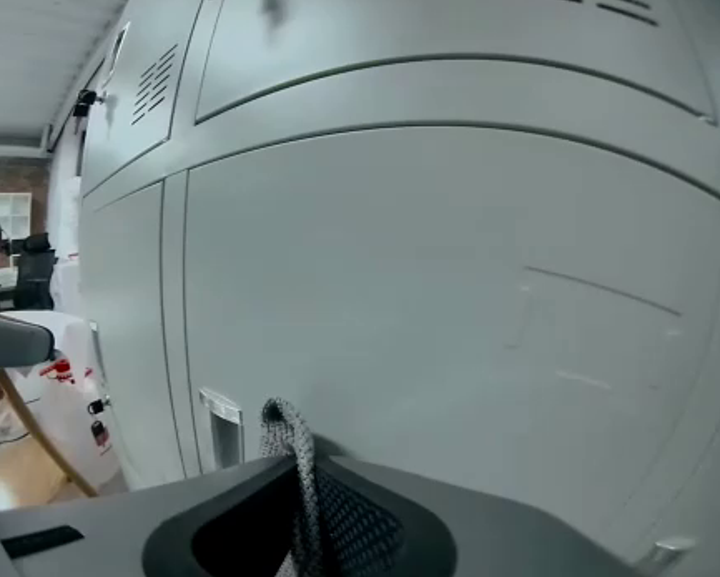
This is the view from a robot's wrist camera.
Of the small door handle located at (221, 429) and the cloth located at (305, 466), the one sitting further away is the small door handle.
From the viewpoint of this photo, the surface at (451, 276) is nine centimetres away.
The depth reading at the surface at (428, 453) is nine centimetres.
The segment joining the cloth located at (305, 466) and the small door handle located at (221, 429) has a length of nine centimetres.
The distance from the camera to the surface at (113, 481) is forty-seven centimetres.
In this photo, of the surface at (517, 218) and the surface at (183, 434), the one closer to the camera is the surface at (517, 218).
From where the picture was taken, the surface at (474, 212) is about eight centimetres away.
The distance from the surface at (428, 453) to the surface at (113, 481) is one hundred fourteen centimetres.
